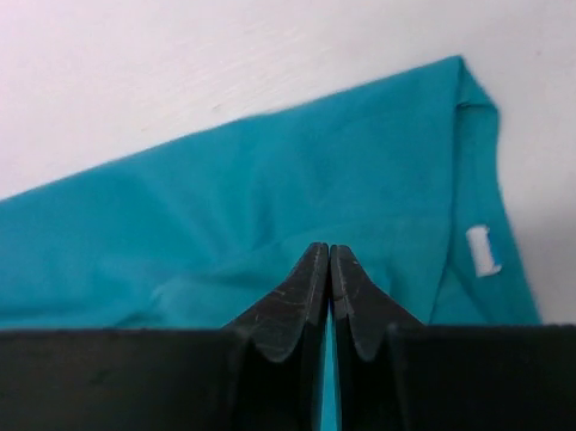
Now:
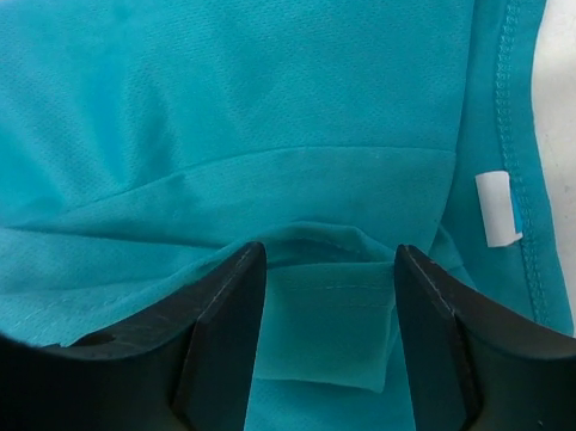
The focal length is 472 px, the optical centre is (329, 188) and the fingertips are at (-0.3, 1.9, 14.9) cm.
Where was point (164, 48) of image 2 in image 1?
[270, 165]
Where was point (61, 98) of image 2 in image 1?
[207, 197]
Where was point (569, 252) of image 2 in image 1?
[535, 279]
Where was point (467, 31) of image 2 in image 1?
[450, 143]
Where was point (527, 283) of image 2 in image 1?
[507, 300]
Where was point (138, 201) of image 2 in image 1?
[255, 258]
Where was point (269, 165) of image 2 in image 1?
[334, 232]
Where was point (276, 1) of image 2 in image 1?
[336, 135]
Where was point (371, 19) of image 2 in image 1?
[391, 141]
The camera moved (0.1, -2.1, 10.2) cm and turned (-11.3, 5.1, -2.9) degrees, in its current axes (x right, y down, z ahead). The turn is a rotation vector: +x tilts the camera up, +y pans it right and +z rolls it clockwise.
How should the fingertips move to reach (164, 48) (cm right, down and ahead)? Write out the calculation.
Match in image 1: (270, 165)
Lens distortion: small
Corrected for the turn = (270, 165) rotated by (11.3, -5.1, 2.9) degrees = (228, 64)
Shift in x = 228 − 164 = 64 px
Pixels from centre = 228 − 329 = -101 px
Depth = (focal length × move right − pixels from centre × move ahead) ÷ shift = (472 × 0.1 − (-101) × 10.2) ÷ 64 = (47.2 − (-1030.2)) ÷ 64 = 1077.4 ÷ 64 = 16.8 cm
Right of the camera = (x − centre x) × depth ÷ focal length = (164 − 329) × 16.8 ÷ 472 = -5.9 cm
Down from the camera = (y − centre y) × depth ÷ focal length = (48 − 188) × 16.8 ÷ 472 = -5.0 cm
From the fingertips = (right, down, depth) − fingertips = (-5.9, -5.0, 16.8) − (-0.3, 1.9, 14.9) = (-5.6, -6.9, 1.9) cm
If I closed now, would that point be between the fingertips? no
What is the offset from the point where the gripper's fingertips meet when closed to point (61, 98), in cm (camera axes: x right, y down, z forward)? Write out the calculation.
Match in image 1: (207, 197)
Lens distortion: small
Corrected for the turn = (207, 197) rotated by (11.3, -5.1, 2.9) degrees = (160, 94)
Shift in x = 160 − 61 = 99 px
Pixels from centre = 160 − 329 = -169 px
Depth = (focal length × move right − pixels from centre × move ahead) ÷ shift = (472 × 0.1 − (-169) × 10.2) ÷ 99 = (47.2 − (-1723.8)) ÷ 99 = 1771 ÷ 99 = 17.9 cm
Right of the camera = (x − centre x) × depth ÷ focal length = (61 − 329) × 17.9 ÷ 472 = -10.2 cm
Down from the camera = (y − centre y) × depth ÷ focal length = (98 − 188) × 17.9 ÷ 472 = -3.4 cm
From the fingertips = (right, down, depth) − fingertips = (-10.2, -3.4, 17.9) − (-0.3, 1.9, 14.9) = (-9.9, -5.3, 3.0) cm
If I closed now, would that point be between the fingertips? no
